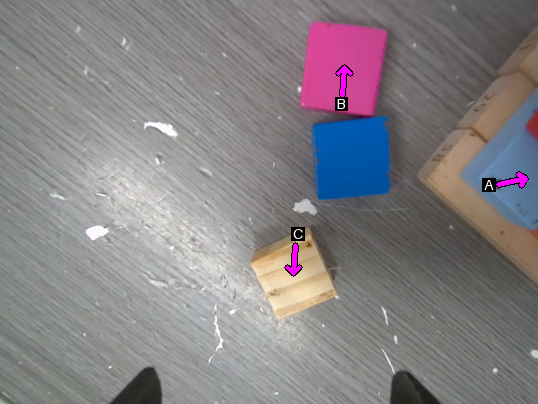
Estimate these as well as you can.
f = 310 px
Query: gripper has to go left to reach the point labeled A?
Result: no
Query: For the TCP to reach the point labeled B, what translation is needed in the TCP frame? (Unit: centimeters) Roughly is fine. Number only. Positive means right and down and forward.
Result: [3, -8, 7]
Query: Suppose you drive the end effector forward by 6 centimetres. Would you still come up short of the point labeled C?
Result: no
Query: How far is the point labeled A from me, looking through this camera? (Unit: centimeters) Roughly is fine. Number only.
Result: 11
